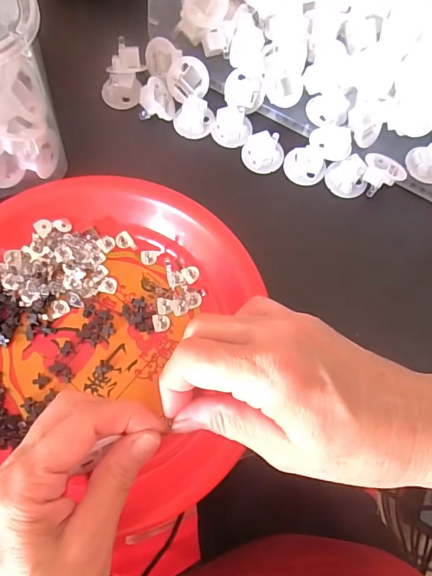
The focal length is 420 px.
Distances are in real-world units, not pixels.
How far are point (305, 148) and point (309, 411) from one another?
0.758ft

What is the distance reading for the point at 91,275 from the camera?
30.1 centimetres

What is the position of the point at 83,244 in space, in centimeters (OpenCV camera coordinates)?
(-9.8, -3.1, 30.7)

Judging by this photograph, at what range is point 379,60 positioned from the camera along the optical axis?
33.6 centimetres

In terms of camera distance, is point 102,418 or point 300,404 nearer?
point 300,404

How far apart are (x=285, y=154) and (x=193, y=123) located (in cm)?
7.7

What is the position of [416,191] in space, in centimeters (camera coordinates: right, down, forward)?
(15.6, -7.4, 33.3)

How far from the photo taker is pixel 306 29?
0.34 m

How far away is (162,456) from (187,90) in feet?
0.93

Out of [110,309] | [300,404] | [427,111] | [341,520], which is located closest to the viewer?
[300,404]

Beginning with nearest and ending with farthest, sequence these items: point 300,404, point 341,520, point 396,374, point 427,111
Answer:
1. point 300,404
2. point 396,374
3. point 427,111
4. point 341,520

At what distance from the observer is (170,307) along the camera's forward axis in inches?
11.67

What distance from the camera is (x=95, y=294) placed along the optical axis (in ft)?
0.97

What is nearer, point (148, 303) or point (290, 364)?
point (290, 364)

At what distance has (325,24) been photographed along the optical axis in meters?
0.33

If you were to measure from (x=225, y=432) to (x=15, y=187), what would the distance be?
9.16 inches

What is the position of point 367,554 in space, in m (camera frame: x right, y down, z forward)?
(0.132, 0.233, 0.356)

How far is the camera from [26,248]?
0.30 meters

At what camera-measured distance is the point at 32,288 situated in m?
0.29

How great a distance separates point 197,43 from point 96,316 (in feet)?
0.80

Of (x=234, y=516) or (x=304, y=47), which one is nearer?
(x=304, y=47)

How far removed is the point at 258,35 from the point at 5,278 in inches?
10.51

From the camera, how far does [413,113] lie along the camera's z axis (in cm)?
33.1
